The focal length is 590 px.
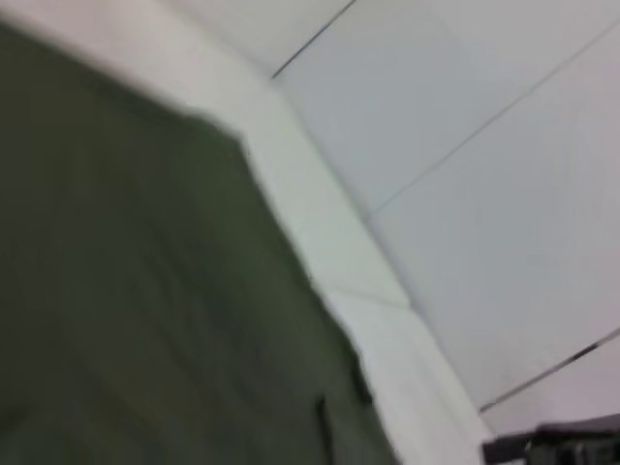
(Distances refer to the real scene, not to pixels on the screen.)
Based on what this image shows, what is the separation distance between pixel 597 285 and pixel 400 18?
58.1cm

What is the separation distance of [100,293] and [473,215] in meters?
0.687

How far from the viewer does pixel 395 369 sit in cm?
73.0

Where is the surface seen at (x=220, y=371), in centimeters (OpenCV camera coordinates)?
(-6.1, 10.1, 43.8)

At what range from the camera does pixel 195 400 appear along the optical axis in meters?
0.396

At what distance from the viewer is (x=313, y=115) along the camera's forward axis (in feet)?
3.779

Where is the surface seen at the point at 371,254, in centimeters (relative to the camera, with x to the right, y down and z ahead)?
(11.1, 3.0, 96.2)

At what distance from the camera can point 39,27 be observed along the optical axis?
0.562 m

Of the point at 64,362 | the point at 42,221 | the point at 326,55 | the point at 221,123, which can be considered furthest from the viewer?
the point at 326,55

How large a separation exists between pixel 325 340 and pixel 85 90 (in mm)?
334

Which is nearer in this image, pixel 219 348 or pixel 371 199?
pixel 219 348

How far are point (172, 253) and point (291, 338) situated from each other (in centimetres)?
14.3

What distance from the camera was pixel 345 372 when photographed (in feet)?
1.940

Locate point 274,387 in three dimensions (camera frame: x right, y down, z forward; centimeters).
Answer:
(-2.3, 12.3, 48.1)

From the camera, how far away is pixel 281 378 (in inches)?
19.59

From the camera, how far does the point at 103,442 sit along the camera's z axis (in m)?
0.316

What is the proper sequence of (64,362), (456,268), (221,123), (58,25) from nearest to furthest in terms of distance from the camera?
(64,362), (58,25), (221,123), (456,268)

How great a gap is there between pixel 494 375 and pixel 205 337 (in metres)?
0.574

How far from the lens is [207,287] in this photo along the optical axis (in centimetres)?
49.7

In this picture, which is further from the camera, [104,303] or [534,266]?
[534,266]

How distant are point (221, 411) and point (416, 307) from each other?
23.76 inches

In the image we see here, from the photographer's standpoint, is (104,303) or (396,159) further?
(396,159)

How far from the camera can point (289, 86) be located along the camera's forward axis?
119.7 centimetres
